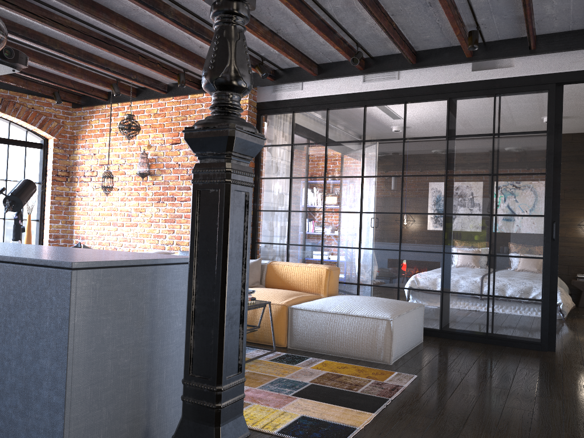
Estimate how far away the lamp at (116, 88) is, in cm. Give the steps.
Opposite edges: (113, 83), (117, 96)
Actual size ≈ 17.2 cm
Size in the image = √((117 − 113)² + (96 − 83)²) = 14 px
Focal length ≈ 510 px
Distance = focal length × actual size ÷ size in the image = 510 × 17.2 ÷ 14 = 626.6 cm
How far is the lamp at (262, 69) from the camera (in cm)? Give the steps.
Opposite edges: (258, 63), (264, 78)
Actual size ≈ 16.7 cm
Size in the image = √((264 − 258)² + (78 − 63)²) = 16 px
Distance = focal length × actual size ÷ size in the image = 510 × 16.7 ÷ 16 = 532.3 cm
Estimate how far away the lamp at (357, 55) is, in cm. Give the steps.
Opposite edges: (359, 46), (351, 64)
Actual size ≈ 18.1 cm
Size in the image = √((359 − 351)² + (64 − 46)²) = 20 px
Distance = focal length × actual size ÷ size in the image = 510 × 18.1 ÷ 20 = 461.6 cm
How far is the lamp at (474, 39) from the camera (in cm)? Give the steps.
Opposite edges: (473, 30), (473, 51)
Actual size ≈ 17.4 cm
Size in the image = 51 − 30 = 21 px
Distance = focal length × actual size ÷ size in the image = 510 × 17.4 ÷ 21 = 422.6 cm
